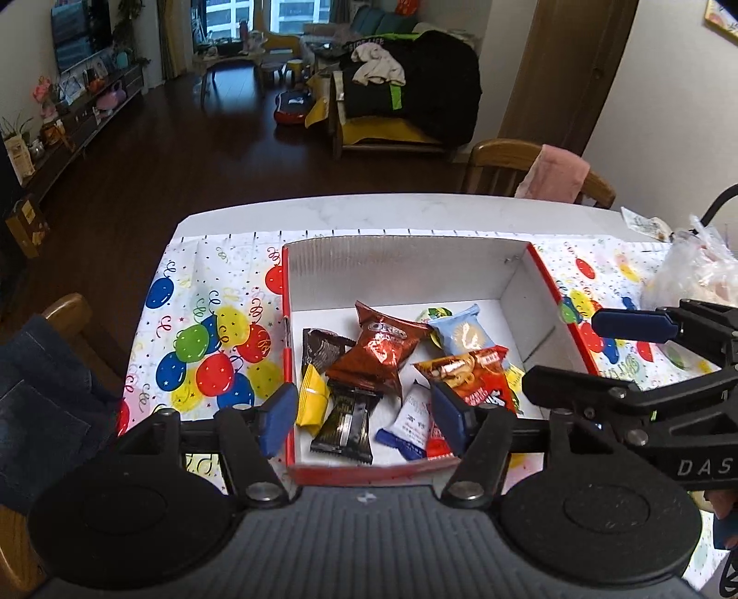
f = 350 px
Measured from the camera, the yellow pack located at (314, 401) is 11.8 in away.
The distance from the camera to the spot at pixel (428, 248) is 14.1 in.
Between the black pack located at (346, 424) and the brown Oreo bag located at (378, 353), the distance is 2.9 in.
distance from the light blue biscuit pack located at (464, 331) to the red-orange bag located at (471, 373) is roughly 2.2 in
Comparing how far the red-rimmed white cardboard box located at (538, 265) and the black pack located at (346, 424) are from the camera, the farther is the red-rimmed white cardboard box.
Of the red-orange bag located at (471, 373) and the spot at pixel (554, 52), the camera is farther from the spot at pixel (554, 52).
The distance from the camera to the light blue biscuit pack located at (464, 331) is 13.7 in.
